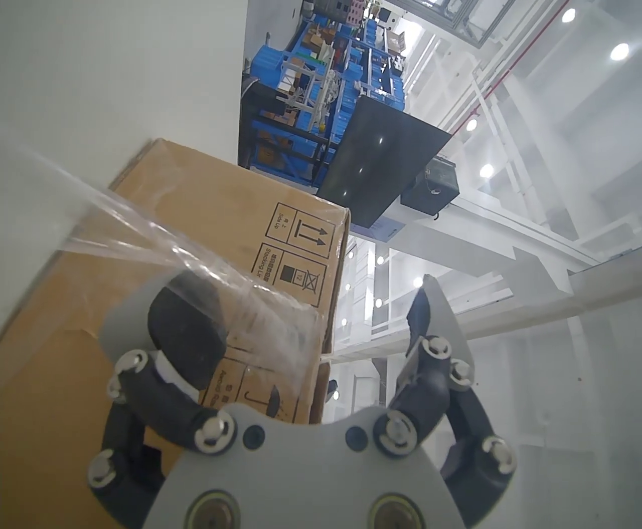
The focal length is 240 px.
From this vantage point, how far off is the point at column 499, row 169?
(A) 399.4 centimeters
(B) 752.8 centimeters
(A)
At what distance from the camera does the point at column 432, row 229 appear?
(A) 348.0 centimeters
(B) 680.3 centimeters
(A)
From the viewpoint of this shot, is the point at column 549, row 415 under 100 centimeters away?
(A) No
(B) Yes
(A)
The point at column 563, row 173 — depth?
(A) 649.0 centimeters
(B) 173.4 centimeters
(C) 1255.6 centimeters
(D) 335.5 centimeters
(D)
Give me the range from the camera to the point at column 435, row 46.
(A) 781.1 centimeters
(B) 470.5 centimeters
(B)
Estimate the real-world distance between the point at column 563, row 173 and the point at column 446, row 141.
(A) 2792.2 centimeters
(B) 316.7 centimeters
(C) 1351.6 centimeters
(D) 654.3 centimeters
(B)
